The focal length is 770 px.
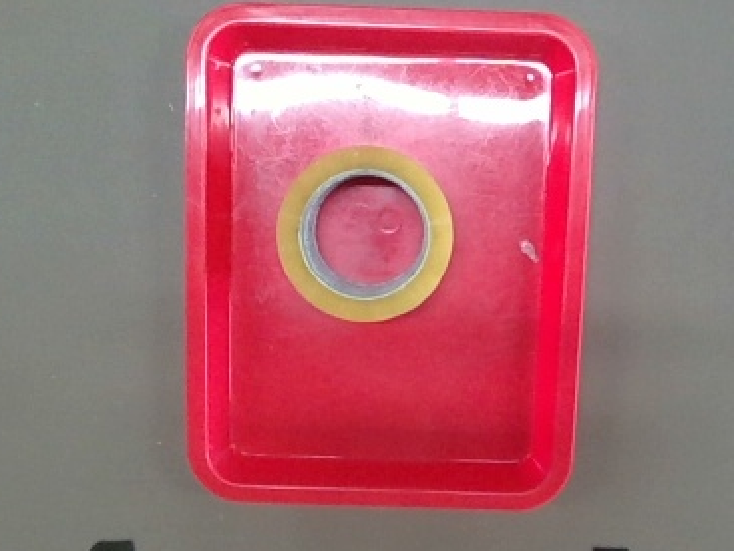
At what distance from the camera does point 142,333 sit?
1.834ft

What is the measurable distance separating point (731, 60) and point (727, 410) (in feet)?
0.807

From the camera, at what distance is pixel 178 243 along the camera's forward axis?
55.0cm

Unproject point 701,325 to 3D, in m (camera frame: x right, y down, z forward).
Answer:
(0.237, 0.035, 0.530)

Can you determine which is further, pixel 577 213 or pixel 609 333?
pixel 609 333

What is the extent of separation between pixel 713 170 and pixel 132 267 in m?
0.411

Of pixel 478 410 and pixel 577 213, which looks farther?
pixel 478 410

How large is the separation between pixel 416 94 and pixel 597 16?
0.133 metres

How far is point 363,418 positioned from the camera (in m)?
0.554

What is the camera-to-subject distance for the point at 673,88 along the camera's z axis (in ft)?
1.683

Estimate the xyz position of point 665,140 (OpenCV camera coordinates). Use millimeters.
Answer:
(206, -93, 517)

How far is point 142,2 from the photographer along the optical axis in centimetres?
53.2

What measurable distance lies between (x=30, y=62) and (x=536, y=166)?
1.159 ft

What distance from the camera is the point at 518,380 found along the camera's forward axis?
0.543 m

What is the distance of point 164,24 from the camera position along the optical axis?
1.749 ft

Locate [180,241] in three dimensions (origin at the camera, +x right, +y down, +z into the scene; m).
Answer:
(-0.130, -0.024, 0.550)

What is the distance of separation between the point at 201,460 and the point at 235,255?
0.143 meters

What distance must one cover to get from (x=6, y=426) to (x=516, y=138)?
41.9 centimetres

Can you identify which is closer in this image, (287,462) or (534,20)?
(534,20)

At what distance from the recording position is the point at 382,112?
0.529 metres

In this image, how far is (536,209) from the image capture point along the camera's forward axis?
20.80 inches
